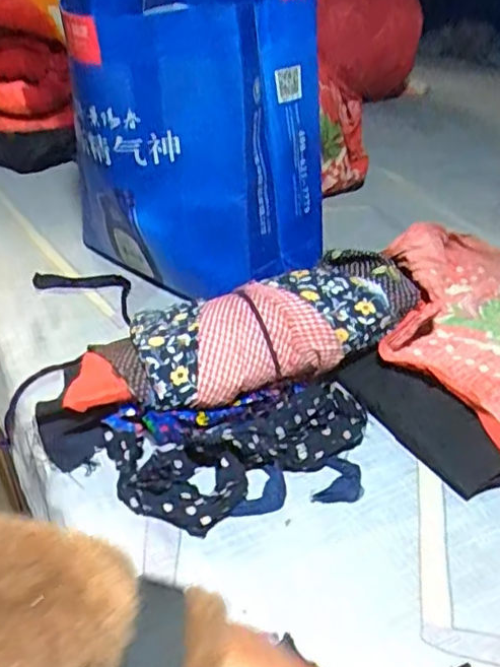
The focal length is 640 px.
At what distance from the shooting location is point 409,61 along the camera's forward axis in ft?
4.46

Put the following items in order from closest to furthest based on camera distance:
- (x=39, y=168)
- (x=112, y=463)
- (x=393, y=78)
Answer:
(x=112, y=463), (x=39, y=168), (x=393, y=78)

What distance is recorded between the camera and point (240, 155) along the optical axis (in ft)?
2.06

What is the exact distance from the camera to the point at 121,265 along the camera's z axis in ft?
2.48

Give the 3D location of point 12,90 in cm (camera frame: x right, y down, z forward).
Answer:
(-36.4, -37.2, 96.7)

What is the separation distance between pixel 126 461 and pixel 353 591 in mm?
201

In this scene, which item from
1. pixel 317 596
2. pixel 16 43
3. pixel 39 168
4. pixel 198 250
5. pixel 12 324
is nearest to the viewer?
pixel 317 596

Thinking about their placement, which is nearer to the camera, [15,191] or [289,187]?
[289,187]

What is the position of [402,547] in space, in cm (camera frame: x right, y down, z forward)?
(11.1, 15.7, 47.2)

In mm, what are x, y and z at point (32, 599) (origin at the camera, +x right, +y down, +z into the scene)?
(-79, 97, 230)

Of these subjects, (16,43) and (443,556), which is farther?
(16,43)

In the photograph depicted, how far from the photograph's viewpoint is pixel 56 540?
25.3 cm

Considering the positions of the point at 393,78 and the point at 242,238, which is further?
the point at 393,78

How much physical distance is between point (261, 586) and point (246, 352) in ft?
0.62

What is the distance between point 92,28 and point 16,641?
1.583 feet

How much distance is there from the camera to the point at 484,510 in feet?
1.68

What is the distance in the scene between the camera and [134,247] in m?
0.70

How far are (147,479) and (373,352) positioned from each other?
9.59 inches

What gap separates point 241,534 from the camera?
1.577 ft

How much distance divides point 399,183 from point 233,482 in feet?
2.35

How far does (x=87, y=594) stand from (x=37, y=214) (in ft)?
3.04

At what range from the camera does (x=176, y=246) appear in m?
0.73

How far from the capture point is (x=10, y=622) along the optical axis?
0.22m
